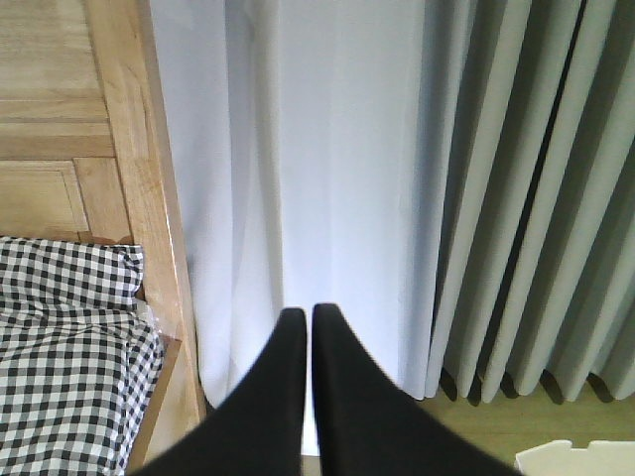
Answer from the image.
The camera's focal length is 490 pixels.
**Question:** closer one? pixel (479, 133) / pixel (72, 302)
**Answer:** pixel (72, 302)

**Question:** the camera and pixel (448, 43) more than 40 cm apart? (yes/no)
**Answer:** yes

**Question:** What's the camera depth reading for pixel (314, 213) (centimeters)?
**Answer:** 84.4

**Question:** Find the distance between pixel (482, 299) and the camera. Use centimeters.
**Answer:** 108.0

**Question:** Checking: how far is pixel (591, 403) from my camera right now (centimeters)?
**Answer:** 125.8

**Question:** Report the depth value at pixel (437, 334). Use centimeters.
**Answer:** 111.6

